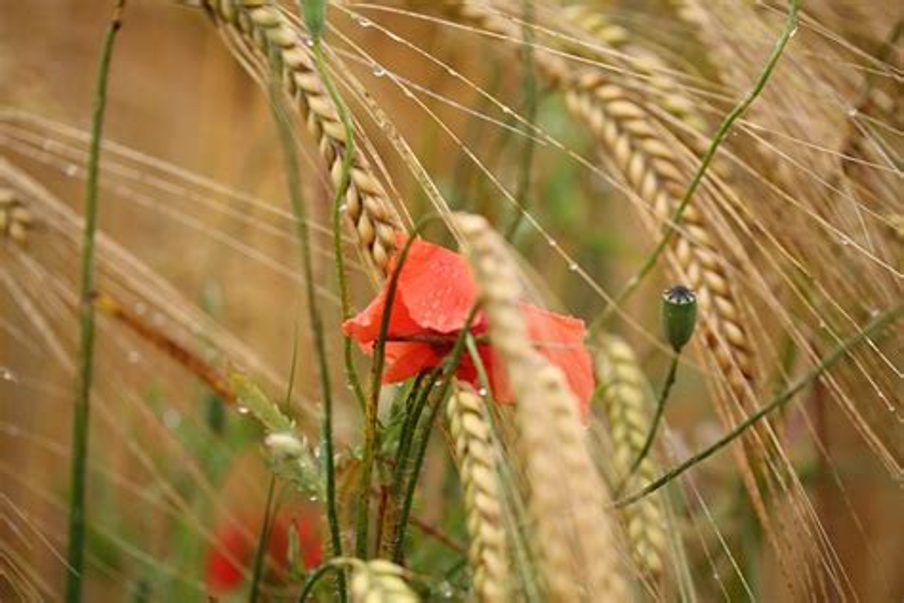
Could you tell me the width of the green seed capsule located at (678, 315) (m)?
0.008m

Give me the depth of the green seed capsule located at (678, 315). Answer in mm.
589mm

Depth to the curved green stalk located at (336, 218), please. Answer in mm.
559mm

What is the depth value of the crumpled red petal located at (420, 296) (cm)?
54.9cm

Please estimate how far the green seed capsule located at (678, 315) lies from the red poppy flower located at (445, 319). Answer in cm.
7.1cm

